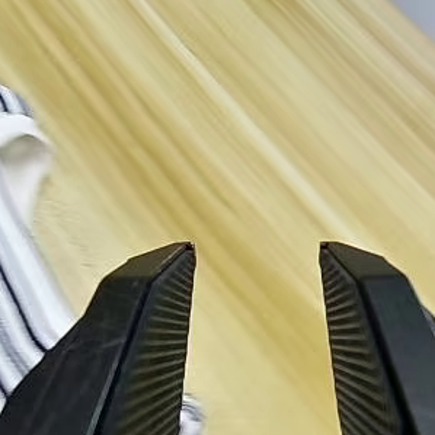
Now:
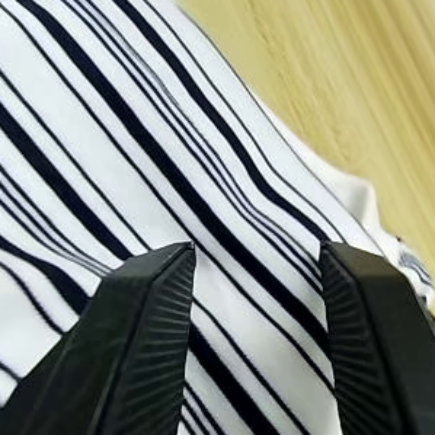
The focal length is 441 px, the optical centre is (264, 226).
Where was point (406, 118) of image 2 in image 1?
[160, 234]
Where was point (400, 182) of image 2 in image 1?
hidden
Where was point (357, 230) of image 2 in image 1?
hidden
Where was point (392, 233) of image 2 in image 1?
hidden
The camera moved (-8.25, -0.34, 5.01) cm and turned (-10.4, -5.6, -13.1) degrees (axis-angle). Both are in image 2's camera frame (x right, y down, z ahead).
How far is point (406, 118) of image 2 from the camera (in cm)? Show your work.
Match in image 1: (160, 234)
Lens distortion: small
With the camera's turn undone = (160, 234) rotated by (10.4, 5.6, 13.1) degrees = (213, 135)
Shift in x = 213 - 406 = -193 px
Pixels from centre = 213 - 264 = -51 px
Depth = (focal length * move right - pixels from centre * move ahead) / shift = (441 * (-8.25) - (-51) * 5.01) / (-193) = (-3638.25 - (-255.51)) / (-193) = -3382.74 / (-193) = 17.5 cm
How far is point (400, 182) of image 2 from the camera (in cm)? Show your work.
Match in image 1: hidden, so can't triangulate
Depth ≈ 15.9 cm
